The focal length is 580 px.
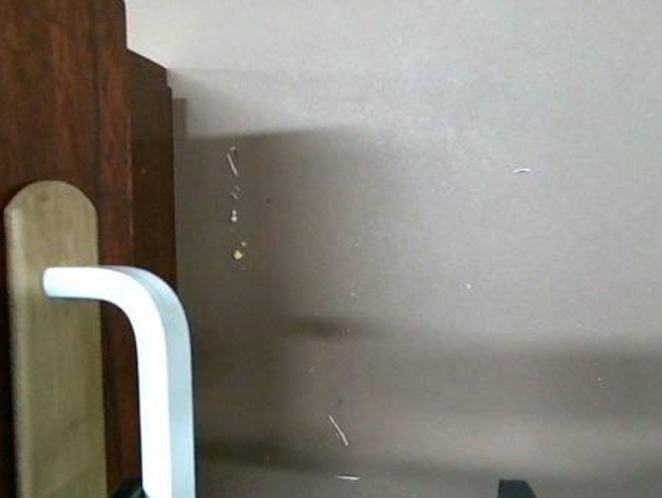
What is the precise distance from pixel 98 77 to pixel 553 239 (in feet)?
0.609

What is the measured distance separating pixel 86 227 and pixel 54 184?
0.016 m

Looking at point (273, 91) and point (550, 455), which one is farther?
point (273, 91)

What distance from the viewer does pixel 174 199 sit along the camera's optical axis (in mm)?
296

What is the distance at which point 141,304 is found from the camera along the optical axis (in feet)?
0.468

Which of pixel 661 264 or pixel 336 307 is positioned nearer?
pixel 661 264

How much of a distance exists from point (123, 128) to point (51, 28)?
36mm

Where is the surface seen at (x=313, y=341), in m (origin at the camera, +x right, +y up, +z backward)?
(-0.008, -0.046, -0.281)

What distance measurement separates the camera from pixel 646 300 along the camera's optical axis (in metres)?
0.232

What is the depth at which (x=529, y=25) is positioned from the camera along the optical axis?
0.800 ft

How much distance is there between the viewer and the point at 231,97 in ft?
0.950

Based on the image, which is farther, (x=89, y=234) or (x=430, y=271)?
(x=430, y=271)

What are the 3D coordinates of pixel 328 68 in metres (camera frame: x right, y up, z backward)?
(-0.001, 0.084, -0.273)

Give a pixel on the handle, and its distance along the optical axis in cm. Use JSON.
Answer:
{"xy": [171, 420], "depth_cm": 13.8}

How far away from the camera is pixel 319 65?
27.5 centimetres

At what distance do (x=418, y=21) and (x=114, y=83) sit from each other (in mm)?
136

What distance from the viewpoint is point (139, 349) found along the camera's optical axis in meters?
0.142

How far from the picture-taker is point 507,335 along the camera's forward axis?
9.89 inches
